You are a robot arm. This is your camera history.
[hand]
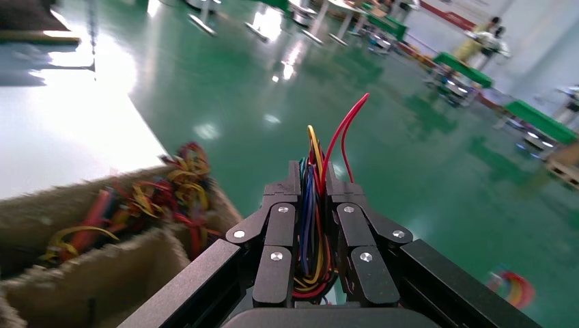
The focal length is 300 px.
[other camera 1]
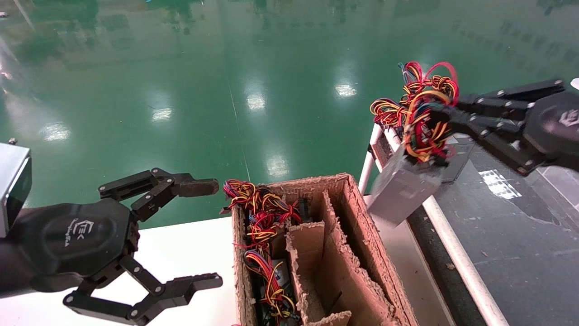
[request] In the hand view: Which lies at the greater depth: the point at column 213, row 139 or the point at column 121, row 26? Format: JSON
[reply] {"value": "point at column 121, row 26"}
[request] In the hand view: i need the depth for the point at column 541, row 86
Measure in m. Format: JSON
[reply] {"value_m": 3.73}
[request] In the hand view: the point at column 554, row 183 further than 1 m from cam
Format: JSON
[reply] {"value": true}
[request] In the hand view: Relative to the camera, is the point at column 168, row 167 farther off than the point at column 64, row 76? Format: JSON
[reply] {"value": false}
